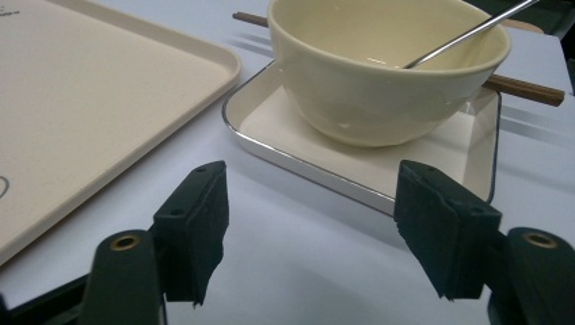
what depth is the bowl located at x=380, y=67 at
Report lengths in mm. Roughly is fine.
114
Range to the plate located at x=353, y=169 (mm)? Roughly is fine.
168
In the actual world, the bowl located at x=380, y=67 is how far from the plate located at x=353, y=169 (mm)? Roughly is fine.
68
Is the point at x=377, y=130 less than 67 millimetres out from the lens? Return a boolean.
False
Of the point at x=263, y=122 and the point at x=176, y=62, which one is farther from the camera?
point at x=176, y=62
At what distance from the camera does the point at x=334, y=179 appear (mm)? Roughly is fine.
149
